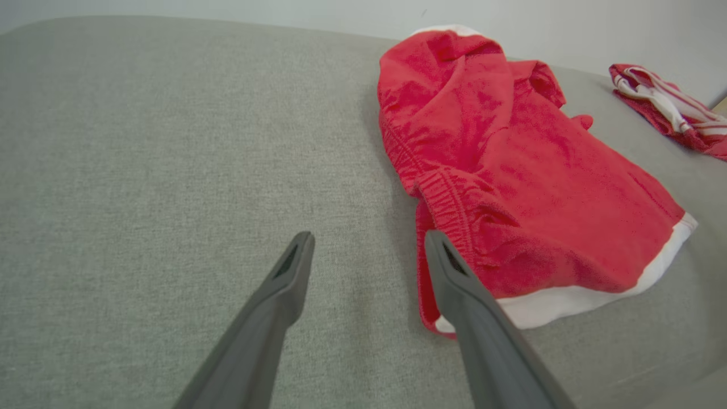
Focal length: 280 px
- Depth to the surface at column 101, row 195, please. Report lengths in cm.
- 15.2 centimeters
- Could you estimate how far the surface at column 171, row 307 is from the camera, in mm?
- 126 millimeters
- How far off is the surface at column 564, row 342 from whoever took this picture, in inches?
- 6.4 inches
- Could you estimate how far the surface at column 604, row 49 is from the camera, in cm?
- 72.7 centimeters
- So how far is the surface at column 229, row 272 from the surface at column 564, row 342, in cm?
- 19.8 centimeters
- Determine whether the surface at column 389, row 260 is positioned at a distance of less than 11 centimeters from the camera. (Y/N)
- N
